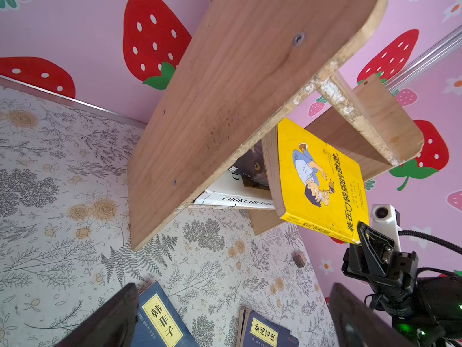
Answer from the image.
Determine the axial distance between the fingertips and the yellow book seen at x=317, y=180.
19.3 cm
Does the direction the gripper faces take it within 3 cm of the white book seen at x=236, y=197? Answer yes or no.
no
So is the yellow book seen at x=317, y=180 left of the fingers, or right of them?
right
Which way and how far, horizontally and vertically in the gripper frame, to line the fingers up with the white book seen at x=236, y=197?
right 0.5 cm, then down 6.5 cm
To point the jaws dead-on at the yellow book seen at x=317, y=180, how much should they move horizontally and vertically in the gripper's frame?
right 12.4 cm, then down 3.8 cm
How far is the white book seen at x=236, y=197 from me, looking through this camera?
29.8 cm
